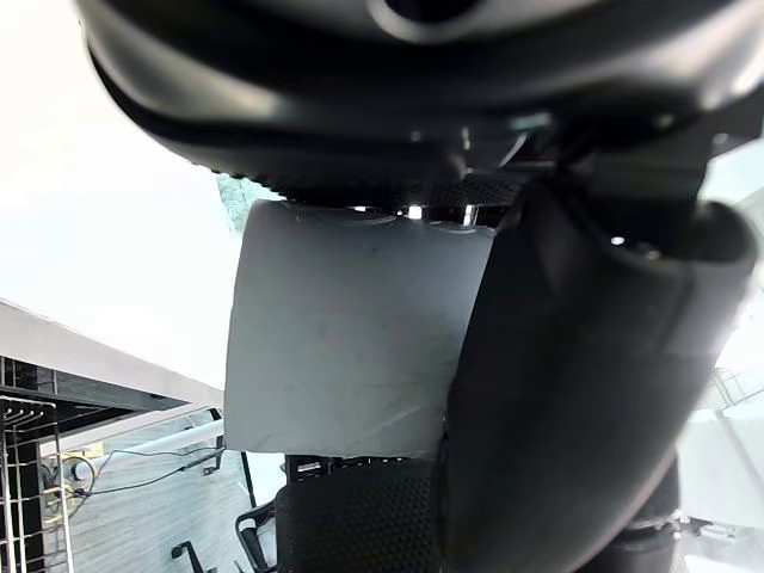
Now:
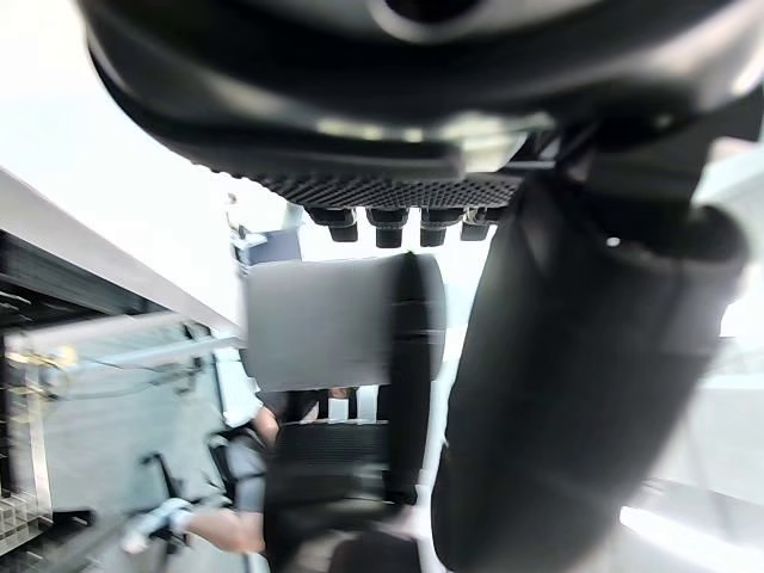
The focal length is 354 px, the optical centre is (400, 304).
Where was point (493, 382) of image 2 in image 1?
on the gripper
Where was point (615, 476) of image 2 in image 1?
on the gripper
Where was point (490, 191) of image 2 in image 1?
on the gripper
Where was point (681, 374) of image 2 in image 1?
on the gripper
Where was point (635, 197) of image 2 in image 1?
on the gripper
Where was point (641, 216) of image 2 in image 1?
on the gripper
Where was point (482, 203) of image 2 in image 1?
on the gripper
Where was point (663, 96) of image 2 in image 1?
on the gripper
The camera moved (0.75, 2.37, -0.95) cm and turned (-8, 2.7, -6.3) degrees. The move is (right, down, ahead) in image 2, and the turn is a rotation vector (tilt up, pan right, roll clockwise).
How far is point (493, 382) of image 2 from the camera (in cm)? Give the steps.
Match in image 1: it moves with the camera, so can't triangulate
Depth ≈ 5.9 cm
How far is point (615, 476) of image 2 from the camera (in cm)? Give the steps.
Match in image 1: it moves with the camera, so can't triangulate
Depth ≈ 5.2 cm
